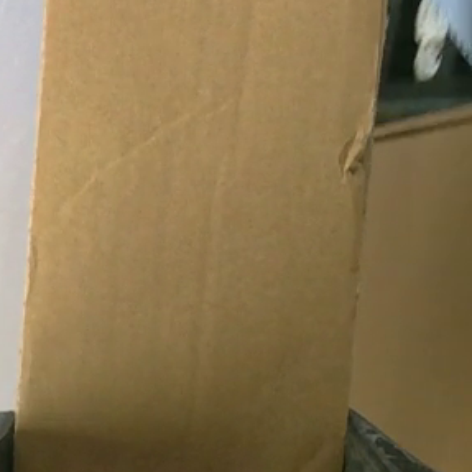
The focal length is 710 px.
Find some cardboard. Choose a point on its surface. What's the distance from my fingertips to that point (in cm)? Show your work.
Where the fingertips would meet: pixel (176, 420), depth: about 14.9 cm
Cardboard: pixel (211, 32), depth: about 11.4 cm
Ahead = object depth - fingertip depth = 11.4 - 14.9 = -3.5 cm
Right of the fingertips: about 0.6 cm
Down from the fingertips: about -6.7 cm
Distance = sqrt(ahead^2 + right^2 + down^2) = sqrt((-3.5)^2 + 0.6^2 + (-6.7)^2) = 7.6 cm
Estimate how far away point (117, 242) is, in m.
0.116
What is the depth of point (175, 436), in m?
0.117
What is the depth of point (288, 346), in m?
0.117
